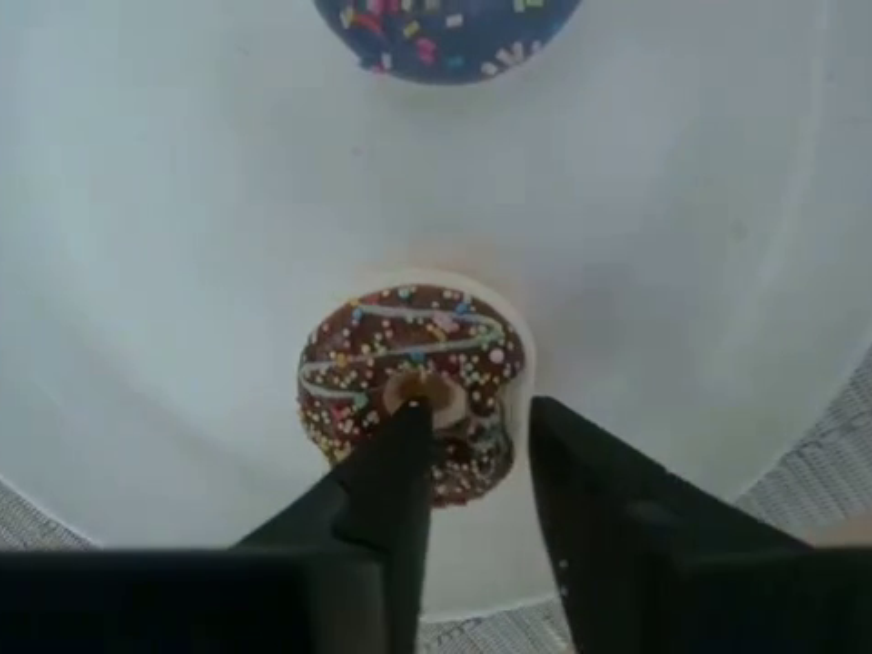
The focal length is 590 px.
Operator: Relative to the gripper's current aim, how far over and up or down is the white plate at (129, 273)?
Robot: You'd go 7.6 centimeters to the left and 2.3 centimeters up.
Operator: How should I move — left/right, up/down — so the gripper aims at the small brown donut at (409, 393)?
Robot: That's 1.5 centimeters to the left and 0.8 centimeters up.
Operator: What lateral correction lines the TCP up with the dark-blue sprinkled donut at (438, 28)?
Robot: Best guess: 1.0 centimeters to the left.
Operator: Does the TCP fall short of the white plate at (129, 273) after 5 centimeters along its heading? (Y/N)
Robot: N
